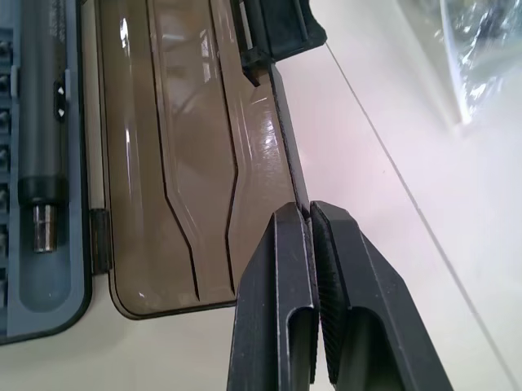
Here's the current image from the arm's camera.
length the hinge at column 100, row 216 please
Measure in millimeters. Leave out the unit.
27
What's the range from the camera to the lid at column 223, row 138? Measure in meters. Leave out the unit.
0.129
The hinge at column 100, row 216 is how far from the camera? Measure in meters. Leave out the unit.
0.136
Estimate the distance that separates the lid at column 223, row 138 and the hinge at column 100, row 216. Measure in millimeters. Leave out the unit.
62
